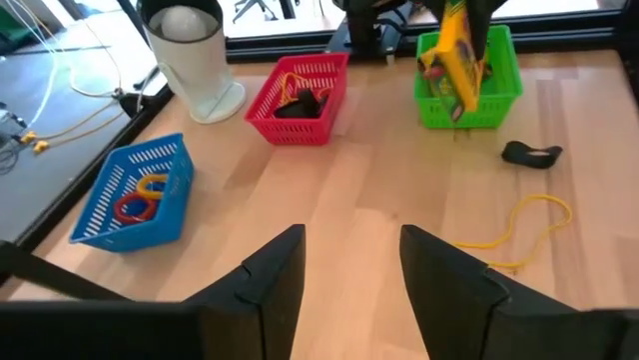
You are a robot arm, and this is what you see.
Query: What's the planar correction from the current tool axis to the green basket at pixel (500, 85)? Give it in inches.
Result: The gripper should go 8.6 in to the right and 1.3 in up.
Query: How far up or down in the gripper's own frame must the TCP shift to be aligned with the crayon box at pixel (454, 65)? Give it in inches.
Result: The gripper's vertical error to the crayon box at pixel (454, 65), expressed in its own frame, is 2.2 in up.
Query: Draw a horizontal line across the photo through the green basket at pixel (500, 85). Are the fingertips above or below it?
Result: The fingertips appear below the green basket at pixel (500, 85) in the photo.
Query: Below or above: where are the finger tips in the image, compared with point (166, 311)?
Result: The finger tips appear above point (166, 311) in the image.
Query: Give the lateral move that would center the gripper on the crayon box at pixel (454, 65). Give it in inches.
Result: Best guess: 3.7 in to the right.
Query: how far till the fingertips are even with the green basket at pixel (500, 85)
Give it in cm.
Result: About 33.4 cm, forward only.
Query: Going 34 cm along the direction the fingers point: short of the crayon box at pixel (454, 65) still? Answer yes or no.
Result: No.
